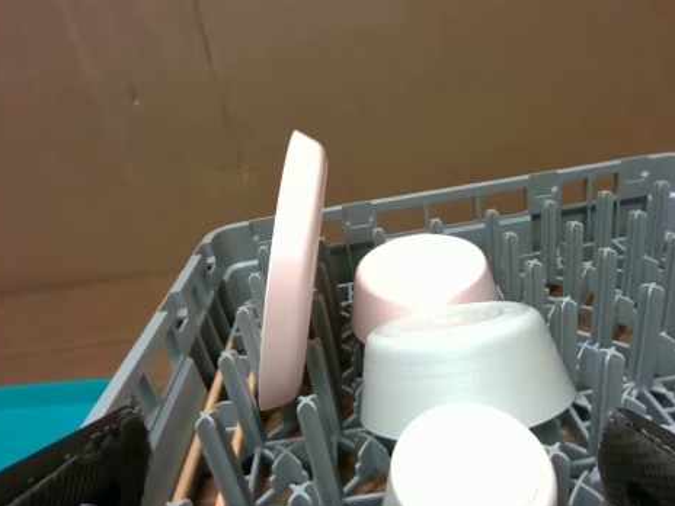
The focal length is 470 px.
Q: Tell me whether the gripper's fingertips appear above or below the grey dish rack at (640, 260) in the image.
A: Below
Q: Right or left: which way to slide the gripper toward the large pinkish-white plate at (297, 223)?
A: Left
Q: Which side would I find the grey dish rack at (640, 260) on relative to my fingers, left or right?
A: Right
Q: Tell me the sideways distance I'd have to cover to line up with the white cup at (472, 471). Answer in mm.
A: Right by 33 mm
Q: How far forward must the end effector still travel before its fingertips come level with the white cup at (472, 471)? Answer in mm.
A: 43 mm
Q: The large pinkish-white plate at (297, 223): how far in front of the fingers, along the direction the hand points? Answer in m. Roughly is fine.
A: 0.16 m
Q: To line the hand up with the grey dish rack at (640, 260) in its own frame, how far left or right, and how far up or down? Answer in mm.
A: Right by 237 mm, down by 103 mm
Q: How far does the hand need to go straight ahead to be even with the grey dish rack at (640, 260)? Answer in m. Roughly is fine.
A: 0.31 m
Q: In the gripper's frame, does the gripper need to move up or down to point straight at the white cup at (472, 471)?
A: Down
